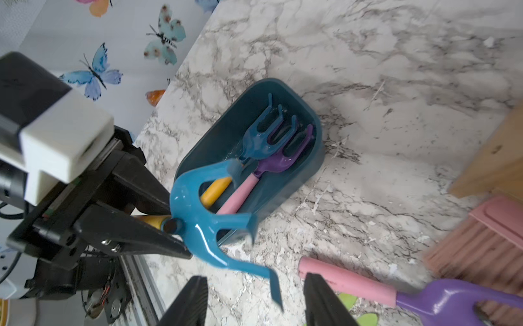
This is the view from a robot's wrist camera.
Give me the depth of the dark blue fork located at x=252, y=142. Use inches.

13.7 in

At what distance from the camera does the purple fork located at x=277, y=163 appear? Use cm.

32.9 cm

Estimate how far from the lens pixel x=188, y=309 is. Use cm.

7.0 cm

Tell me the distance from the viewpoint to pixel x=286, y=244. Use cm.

30.6 cm

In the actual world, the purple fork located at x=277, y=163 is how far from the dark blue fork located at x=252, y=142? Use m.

0.052 m

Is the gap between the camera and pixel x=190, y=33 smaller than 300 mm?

No

